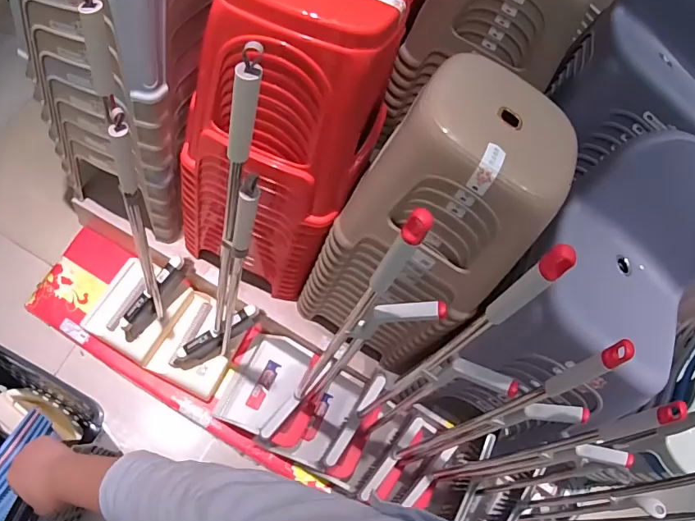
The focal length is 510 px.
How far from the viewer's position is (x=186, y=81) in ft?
3.107

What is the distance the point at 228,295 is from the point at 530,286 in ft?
2.023

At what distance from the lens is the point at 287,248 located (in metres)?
1.122

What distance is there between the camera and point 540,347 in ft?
2.824

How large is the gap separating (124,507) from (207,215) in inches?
34.41

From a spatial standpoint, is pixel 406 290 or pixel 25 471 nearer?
pixel 25 471

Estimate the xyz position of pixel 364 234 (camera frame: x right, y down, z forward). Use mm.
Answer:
(33, -49, 963)

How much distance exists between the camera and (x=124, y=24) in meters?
0.693

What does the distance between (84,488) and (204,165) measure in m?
0.704

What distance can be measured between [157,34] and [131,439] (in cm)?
106.0

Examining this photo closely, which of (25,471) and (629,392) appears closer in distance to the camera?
(25,471)

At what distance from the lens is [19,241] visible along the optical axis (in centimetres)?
137.1

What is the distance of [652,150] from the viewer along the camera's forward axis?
885mm

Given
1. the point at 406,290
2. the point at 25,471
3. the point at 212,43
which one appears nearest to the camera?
the point at 25,471

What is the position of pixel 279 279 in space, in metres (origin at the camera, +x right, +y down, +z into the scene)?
(-0.171, 0.047, 1.261)

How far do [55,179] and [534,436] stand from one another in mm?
1615

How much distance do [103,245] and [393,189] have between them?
101.8 cm

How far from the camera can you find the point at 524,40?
0.926 meters

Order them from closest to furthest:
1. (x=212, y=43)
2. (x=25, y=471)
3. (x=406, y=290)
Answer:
(x=25, y=471)
(x=212, y=43)
(x=406, y=290)

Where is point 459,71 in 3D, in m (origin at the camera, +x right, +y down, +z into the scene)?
(0.194, -0.312, 0.786)

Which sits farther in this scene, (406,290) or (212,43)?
(406,290)

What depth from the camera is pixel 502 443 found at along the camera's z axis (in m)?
1.193

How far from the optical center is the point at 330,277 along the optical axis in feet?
3.645
